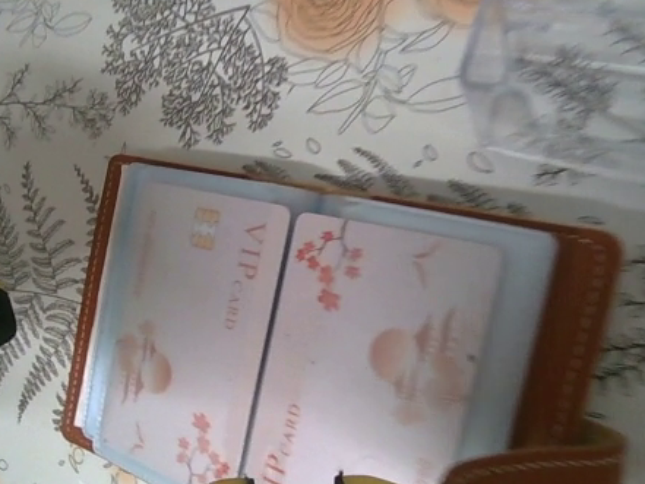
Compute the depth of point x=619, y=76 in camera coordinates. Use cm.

Around 13.5cm.

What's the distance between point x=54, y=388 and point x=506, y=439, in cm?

Around 16.5cm.

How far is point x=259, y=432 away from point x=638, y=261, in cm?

Around 10.1cm.

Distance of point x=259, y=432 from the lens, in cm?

Around 15.1cm.

